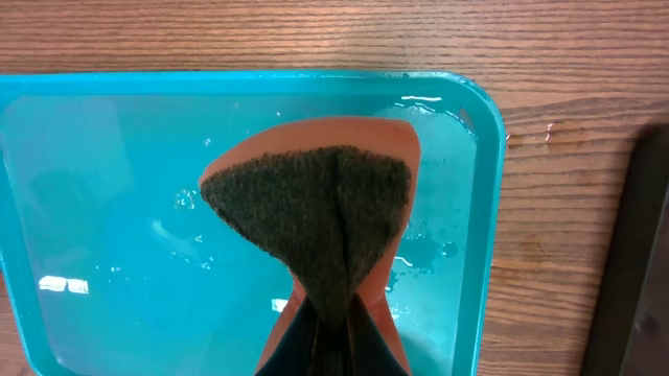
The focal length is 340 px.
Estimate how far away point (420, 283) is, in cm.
26.4
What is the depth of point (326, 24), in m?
0.230
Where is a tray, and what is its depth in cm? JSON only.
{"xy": [150, 297], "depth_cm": 30.2}
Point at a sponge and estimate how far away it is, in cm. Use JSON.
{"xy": [312, 203], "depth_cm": 7.9}
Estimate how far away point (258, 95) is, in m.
0.245
